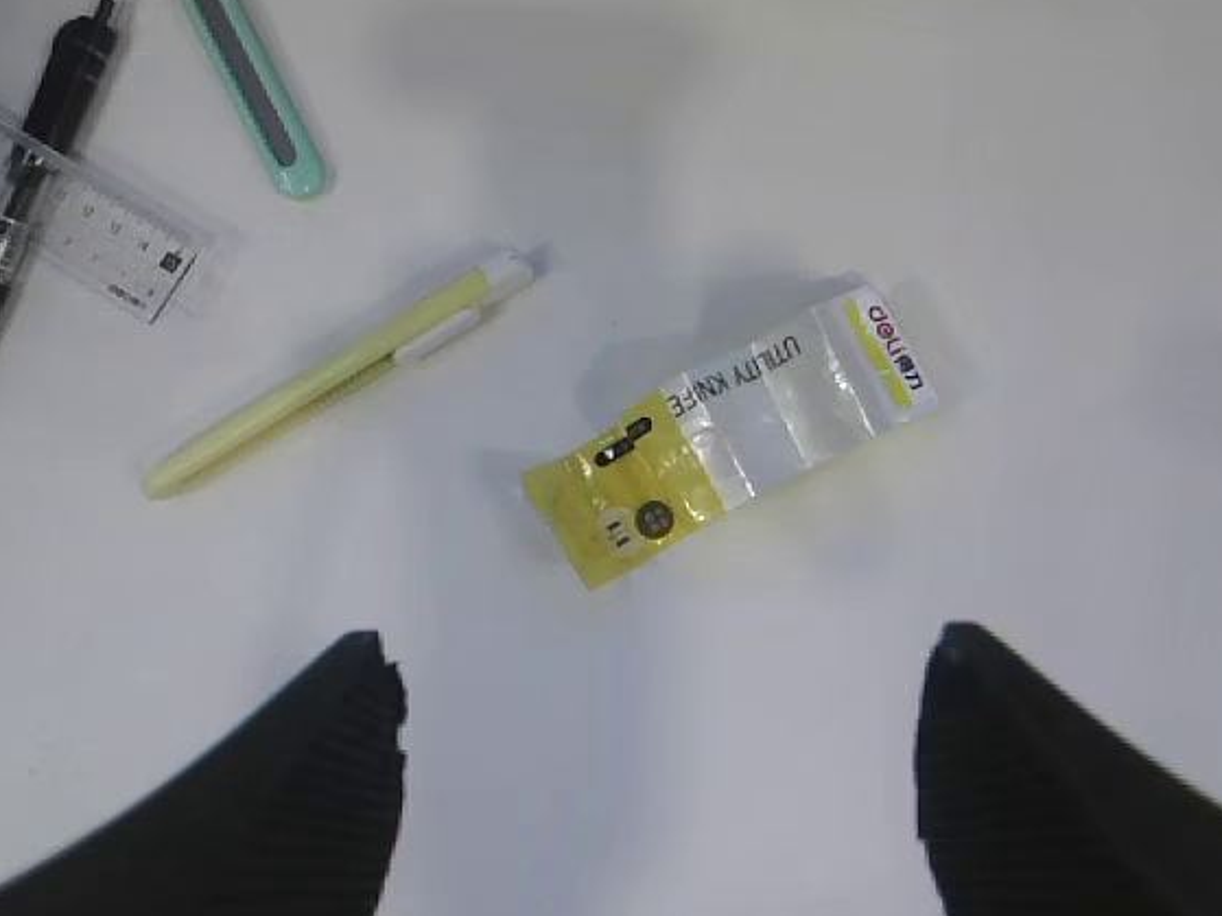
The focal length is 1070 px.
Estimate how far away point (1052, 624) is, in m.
0.306
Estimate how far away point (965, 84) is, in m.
0.322
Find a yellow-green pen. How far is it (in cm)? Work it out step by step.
Pixel: (447, 311)
Edge pixels: (147, 495), (527, 265)
Span in the image = sqrt((527 - 147)^2 + (495 - 265)^2) = 444 px
True span ≈ 12.7 cm
Distance = focal length * true span / span in the image = 1070 * 12.7 / 444 = 30.6 cm
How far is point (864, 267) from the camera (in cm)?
31.8
